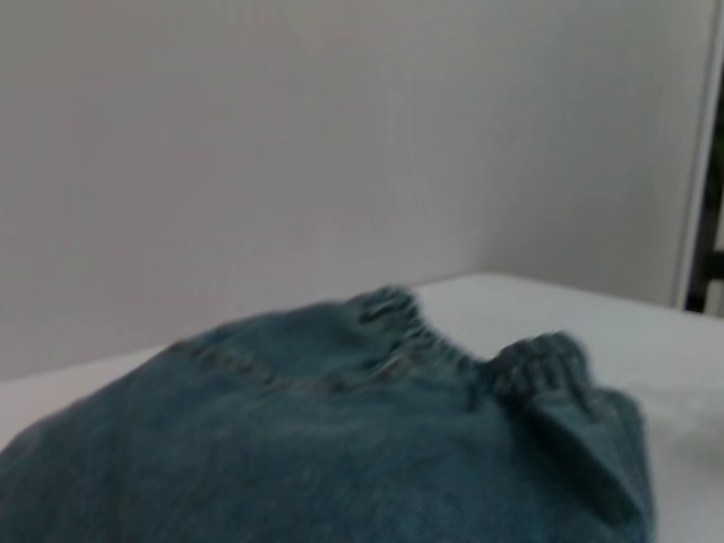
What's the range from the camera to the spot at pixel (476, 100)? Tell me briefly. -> Close to 0.713 m.
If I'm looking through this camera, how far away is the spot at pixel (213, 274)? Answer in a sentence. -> The depth is 0.505 m.
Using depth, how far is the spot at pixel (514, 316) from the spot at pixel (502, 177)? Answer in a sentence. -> They're about 0.240 m apart.
